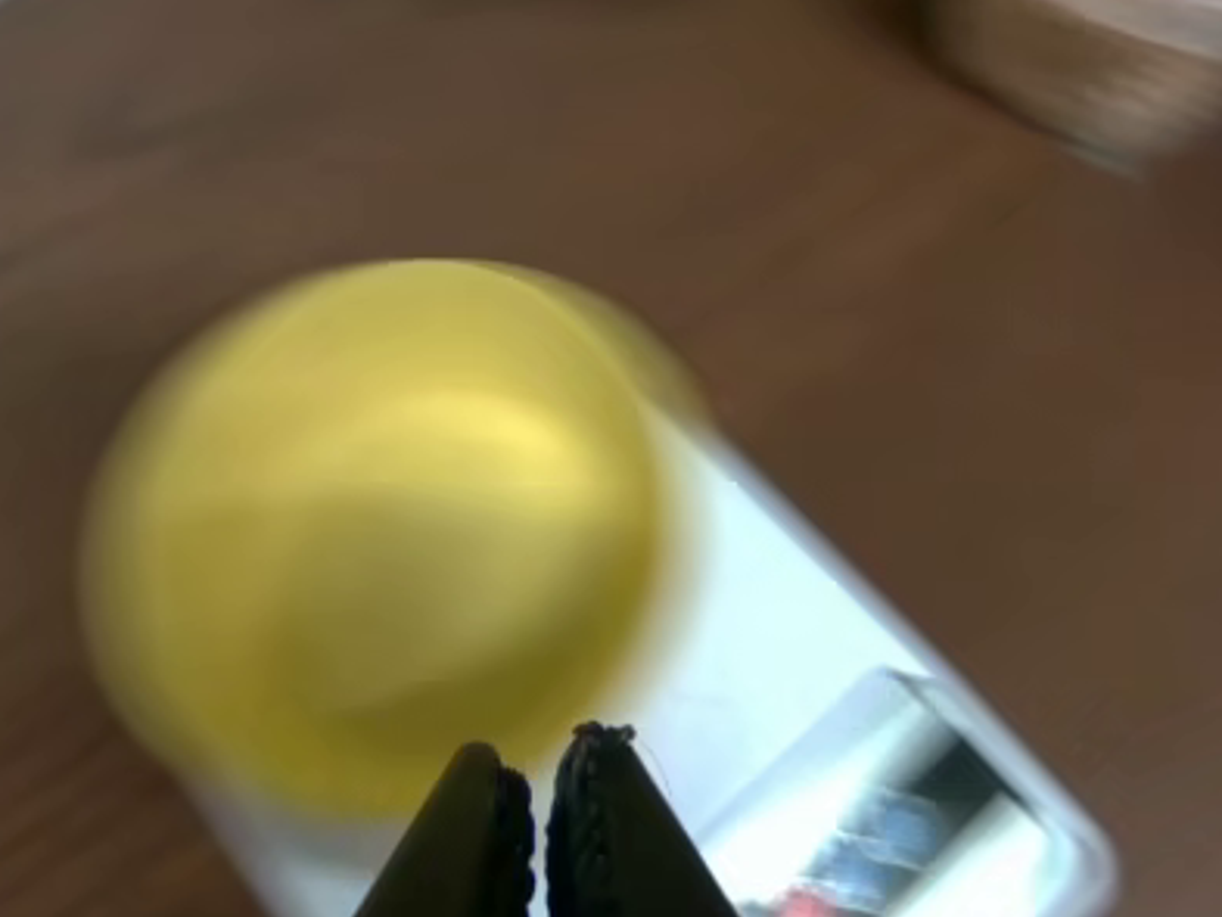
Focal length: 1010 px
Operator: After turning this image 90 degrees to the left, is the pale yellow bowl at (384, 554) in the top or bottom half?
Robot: Bottom
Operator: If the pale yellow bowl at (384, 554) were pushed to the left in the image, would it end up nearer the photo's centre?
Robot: No
